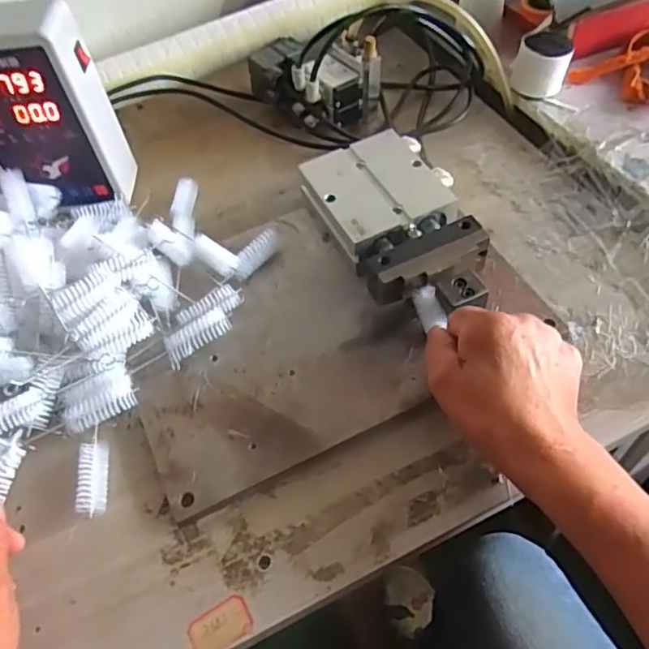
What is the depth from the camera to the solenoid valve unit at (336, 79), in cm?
60.2
